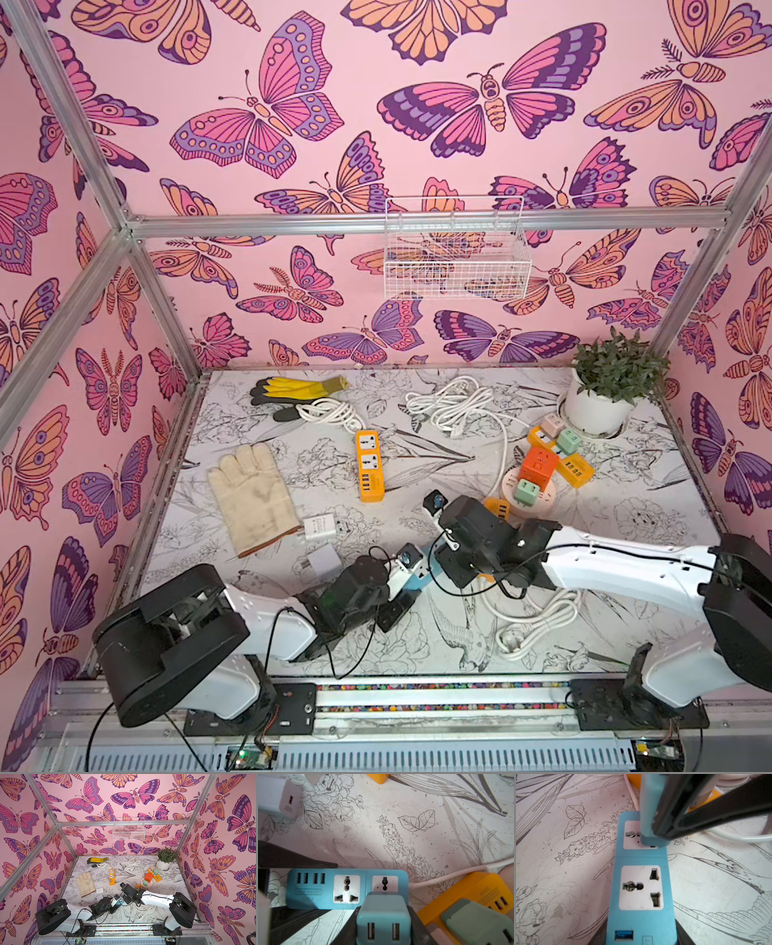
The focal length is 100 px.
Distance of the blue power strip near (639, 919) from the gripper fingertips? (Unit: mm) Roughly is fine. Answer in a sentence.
That's about 30 mm.
